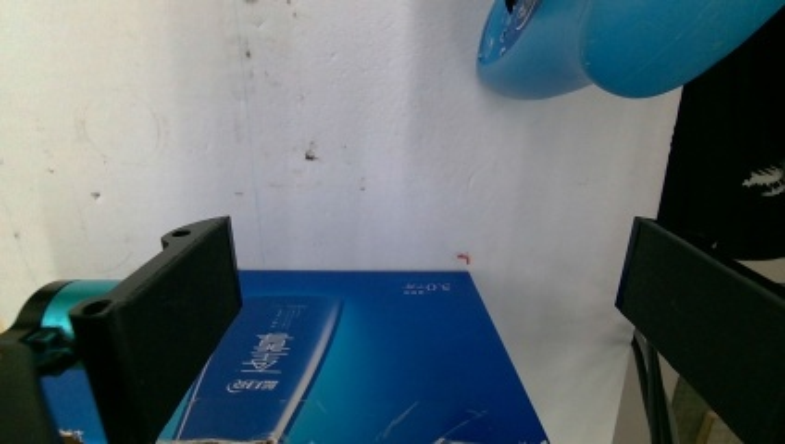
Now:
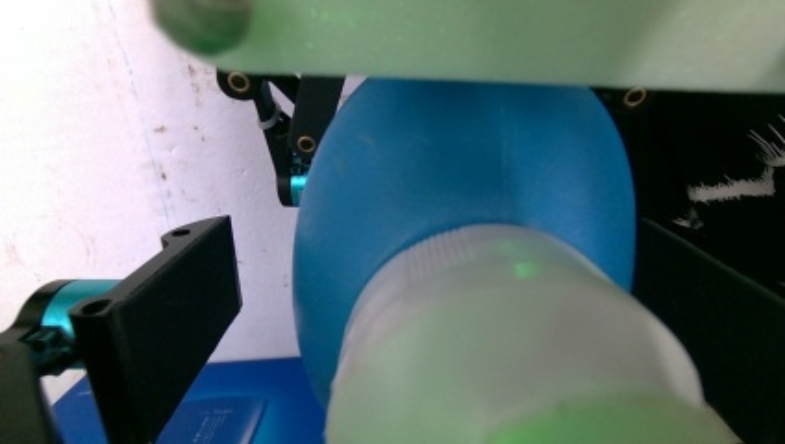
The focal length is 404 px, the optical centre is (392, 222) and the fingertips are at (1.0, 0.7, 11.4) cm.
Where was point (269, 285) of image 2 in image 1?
[345, 187]
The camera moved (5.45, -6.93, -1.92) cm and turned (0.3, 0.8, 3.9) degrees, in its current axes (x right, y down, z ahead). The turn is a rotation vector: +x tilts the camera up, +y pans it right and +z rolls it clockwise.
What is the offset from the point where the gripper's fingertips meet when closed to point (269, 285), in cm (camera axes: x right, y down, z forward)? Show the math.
Match in image 1: (345, 187)
Lens distortion: small
With the camera's turn undone = (345, 187) rotated by (-0.3, -0.8, -3.9) degrees = (337, 193)
Parallax in y = 193 - 285 = -92 px
Pixels from centre = 193 - 222 = -29 px
Depth = (focal length * move down - pixels from centre * move ahead) / parallax = (404 * (-6.93) - (-29) * (-1.92)) / (-92) = (-2799.72 - 55.68) / (-92) = -2855.4 / (-92) = 31.0 cm
Right of the camera = (x - centre x) * depth / focal length = (269 - 392) * 31.0 / 404 = -9.4 cm
Down from the camera = (y - centre y) * depth / focal length = (285 - 222) * 31.0 / 404 = 4.8 cm
Offset = (right, down, depth) - fingertips = (-9.4, 4.8, 31.0) - (1.0, 0.7, 11.4) = (-10.4, 4.1, 19.6) cm
Is that point where the fingertips would close? no
